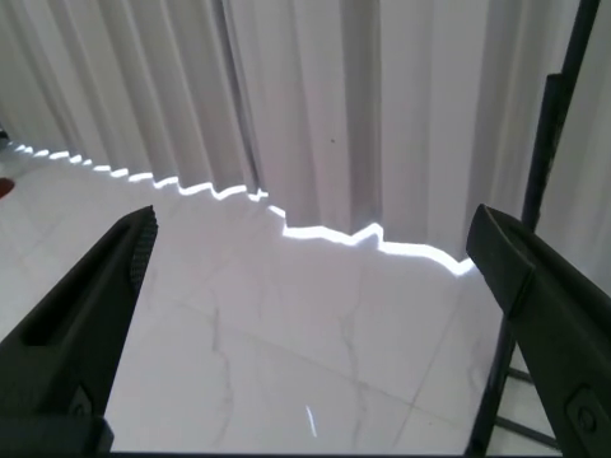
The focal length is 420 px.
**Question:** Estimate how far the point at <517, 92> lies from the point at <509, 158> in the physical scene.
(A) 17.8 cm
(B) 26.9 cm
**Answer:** A

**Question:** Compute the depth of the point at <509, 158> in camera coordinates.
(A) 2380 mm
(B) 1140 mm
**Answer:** B

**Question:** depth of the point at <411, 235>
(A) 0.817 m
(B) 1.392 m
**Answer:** B

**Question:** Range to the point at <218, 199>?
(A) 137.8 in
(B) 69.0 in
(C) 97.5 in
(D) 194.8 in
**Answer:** B

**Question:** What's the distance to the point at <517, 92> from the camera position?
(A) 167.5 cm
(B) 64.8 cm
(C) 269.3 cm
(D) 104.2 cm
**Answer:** D

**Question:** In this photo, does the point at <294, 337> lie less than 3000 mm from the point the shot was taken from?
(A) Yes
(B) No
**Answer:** A

